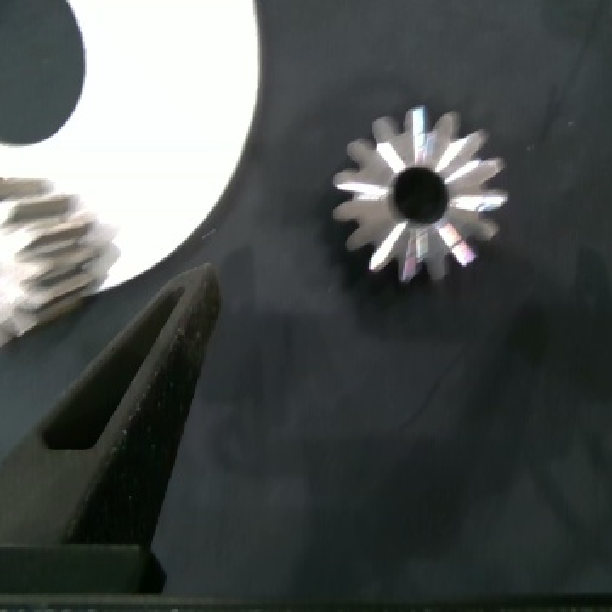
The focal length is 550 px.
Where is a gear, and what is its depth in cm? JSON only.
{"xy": [420, 201], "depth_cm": 14.0}
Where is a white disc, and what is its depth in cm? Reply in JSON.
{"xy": [141, 153], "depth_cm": 15.2}
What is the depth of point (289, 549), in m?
0.191
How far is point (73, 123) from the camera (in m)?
0.150
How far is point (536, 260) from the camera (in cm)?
16.4
